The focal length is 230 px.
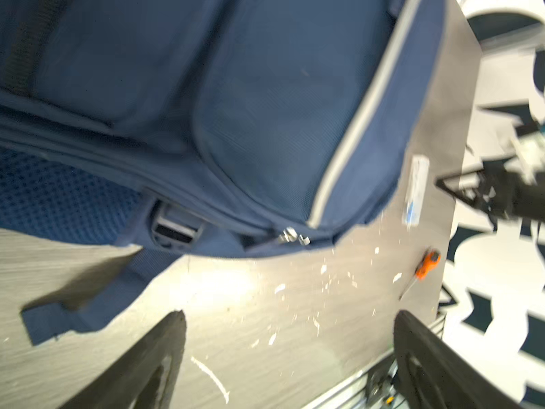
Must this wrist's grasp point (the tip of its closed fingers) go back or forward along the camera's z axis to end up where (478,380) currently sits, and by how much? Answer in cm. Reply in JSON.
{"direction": "back", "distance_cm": 3.6}

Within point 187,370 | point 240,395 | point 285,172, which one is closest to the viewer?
point 285,172

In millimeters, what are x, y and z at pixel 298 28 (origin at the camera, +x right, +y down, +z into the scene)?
(16, -99, 134)

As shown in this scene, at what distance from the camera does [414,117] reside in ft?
0.63

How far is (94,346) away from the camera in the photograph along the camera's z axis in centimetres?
18.1

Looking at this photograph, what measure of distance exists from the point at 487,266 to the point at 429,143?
40.1 cm

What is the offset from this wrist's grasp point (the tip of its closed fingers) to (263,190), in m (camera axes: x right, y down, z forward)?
(-0.009, -0.057, 0.050)

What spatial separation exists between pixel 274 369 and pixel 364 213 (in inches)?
8.65

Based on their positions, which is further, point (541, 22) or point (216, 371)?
point (541, 22)

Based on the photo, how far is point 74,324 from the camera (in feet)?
0.56

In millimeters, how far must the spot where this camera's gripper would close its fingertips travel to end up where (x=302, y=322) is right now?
245

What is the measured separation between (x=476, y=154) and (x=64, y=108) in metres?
0.87

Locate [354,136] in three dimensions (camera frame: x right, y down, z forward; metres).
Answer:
(0.059, -0.045, 0.158)

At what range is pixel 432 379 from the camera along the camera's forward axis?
2.75 inches

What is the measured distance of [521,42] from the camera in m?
0.55

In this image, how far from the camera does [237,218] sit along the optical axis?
0.510 feet

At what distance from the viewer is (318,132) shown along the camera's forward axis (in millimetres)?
149

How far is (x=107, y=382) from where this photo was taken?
0.06 m

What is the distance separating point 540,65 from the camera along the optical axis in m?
0.53

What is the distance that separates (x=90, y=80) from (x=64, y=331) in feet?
0.54

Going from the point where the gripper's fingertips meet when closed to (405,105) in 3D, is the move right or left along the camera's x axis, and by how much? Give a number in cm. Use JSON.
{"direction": "right", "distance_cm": 10.6}

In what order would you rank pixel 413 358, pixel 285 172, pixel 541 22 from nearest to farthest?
pixel 413 358 < pixel 285 172 < pixel 541 22

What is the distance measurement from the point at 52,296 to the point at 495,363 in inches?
36.22

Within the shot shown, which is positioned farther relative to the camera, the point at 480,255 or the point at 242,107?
the point at 480,255

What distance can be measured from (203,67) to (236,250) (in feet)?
0.41

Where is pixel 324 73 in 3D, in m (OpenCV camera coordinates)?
(0.034, -0.080, 0.145)

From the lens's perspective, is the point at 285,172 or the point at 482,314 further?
the point at 482,314
